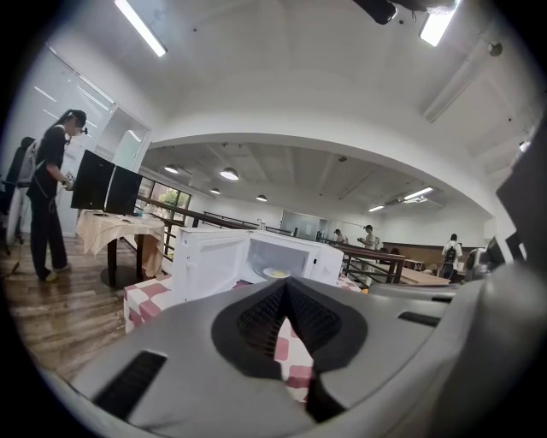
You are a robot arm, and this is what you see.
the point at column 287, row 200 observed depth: 460 centimetres
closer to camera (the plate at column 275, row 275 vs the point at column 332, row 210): the plate at column 275, row 275
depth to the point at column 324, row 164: 318 centimetres
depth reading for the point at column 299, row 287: 9 centimetres
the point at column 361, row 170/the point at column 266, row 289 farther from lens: the point at column 361, row 170
